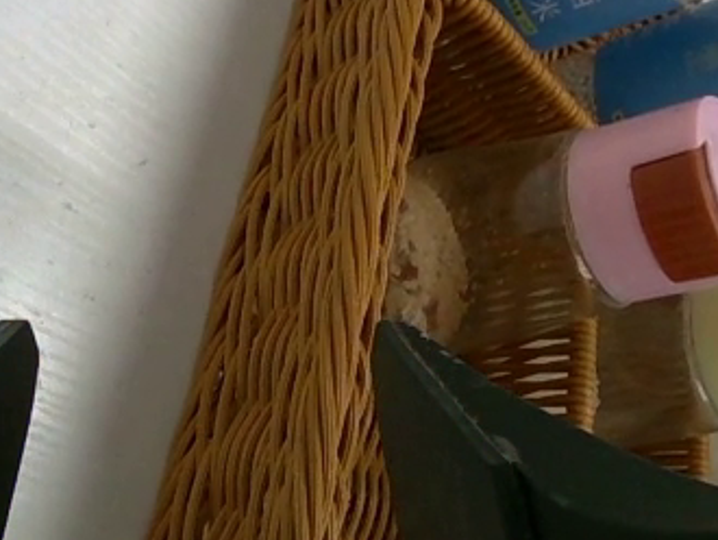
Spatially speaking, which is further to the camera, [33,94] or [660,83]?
[660,83]

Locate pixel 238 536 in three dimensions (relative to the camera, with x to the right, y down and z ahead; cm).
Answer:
(-2.7, 5.9, 18.7)

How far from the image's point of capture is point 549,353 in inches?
10.76

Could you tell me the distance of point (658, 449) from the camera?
0.33 meters

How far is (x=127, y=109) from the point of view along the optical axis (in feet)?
0.75

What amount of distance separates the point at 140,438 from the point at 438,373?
12.0 cm

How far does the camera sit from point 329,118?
24.0 centimetres

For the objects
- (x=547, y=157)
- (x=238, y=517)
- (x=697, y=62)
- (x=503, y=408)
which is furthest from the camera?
(x=697, y=62)

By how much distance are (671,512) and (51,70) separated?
18.9cm

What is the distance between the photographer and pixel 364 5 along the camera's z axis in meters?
0.25

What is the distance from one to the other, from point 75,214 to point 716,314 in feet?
0.61

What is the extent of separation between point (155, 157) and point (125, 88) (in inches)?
0.83

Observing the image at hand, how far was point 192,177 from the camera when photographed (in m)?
0.24

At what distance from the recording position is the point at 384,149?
20.8 centimetres

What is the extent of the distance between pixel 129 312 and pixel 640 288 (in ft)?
0.42

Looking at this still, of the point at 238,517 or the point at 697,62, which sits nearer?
the point at 238,517

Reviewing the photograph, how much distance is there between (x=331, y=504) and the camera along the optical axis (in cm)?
17.5

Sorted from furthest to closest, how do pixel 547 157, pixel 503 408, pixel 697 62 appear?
pixel 697 62 → pixel 547 157 → pixel 503 408

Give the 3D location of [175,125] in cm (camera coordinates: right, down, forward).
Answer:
(-5.3, -4.2, 24.0)

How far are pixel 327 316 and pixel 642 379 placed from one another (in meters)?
0.13

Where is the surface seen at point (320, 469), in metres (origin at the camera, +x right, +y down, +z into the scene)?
(-0.008, 0.040, 0.173)

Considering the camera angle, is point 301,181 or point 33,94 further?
point 301,181

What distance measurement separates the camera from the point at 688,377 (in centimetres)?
26.8
